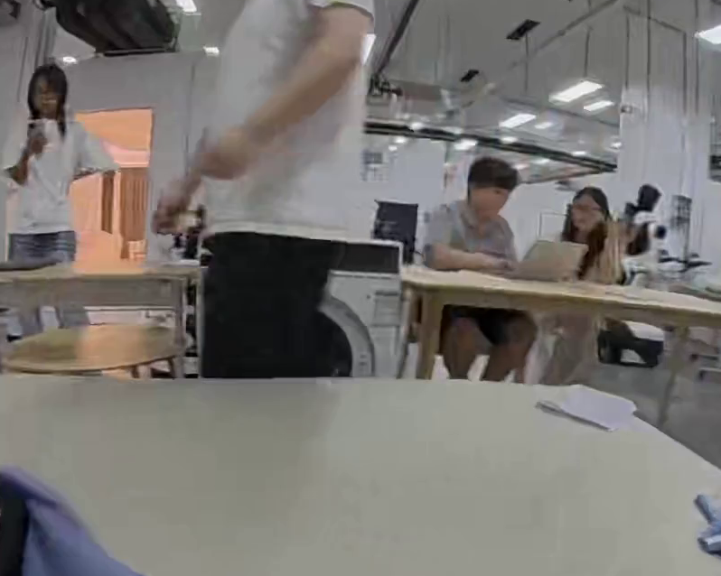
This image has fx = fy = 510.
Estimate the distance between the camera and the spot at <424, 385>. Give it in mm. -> 1021 mm
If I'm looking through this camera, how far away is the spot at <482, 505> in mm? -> 532 mm
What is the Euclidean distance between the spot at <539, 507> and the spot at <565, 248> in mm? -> 1564 mm
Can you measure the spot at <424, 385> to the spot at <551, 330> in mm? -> 1511 mm
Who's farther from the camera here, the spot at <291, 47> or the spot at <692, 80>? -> the spot at <692, 80>
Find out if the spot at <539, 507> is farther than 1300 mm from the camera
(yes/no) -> no
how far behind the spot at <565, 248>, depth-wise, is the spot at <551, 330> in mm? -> 406 mm
